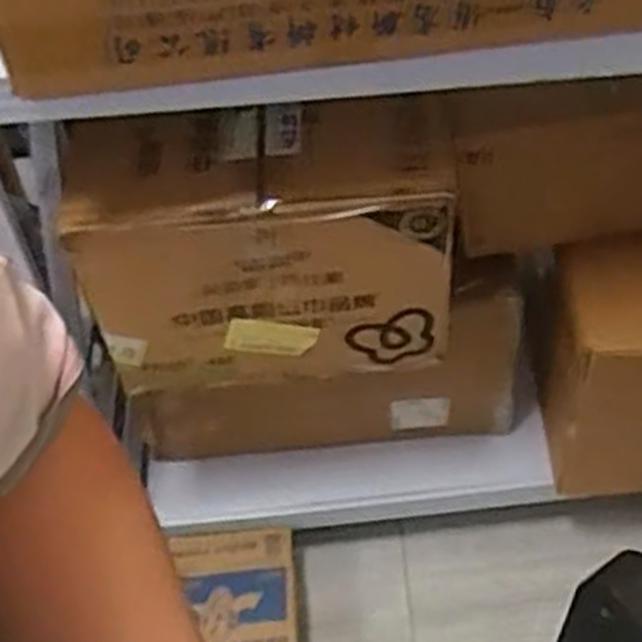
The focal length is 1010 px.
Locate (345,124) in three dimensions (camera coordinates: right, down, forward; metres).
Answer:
(0.027, -0.213, 1.080)

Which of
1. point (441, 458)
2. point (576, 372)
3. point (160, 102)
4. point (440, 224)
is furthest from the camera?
point (441, 458)

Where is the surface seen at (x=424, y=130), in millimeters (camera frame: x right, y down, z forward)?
(115, -210, 1101)

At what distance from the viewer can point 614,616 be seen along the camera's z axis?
42.9cm

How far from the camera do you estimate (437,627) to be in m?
1.521

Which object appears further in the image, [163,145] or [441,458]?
[441,458]

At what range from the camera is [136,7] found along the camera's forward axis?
777mm

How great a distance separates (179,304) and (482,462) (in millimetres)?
591

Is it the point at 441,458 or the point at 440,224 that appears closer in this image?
the point at 440,224

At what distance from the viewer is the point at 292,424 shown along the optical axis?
150.2 centimetres

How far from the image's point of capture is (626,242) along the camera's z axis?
1229 mm

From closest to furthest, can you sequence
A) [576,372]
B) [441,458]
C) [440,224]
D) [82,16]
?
[82,16] → [440,224] → [576,372] → [441,458]

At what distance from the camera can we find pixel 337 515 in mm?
1509

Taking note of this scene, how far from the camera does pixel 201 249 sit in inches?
41.46

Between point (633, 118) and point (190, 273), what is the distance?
0.518m

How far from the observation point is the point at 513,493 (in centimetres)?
148.4

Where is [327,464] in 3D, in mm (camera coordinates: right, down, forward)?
(13, 213, 1521)

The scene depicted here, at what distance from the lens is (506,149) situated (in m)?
1.126

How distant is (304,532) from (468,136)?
2.265 ft

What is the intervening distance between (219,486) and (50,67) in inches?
31.88

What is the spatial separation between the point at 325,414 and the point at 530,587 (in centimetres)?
41.5

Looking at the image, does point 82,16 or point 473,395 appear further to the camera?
point 473,395

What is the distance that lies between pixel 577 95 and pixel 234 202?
387 mm
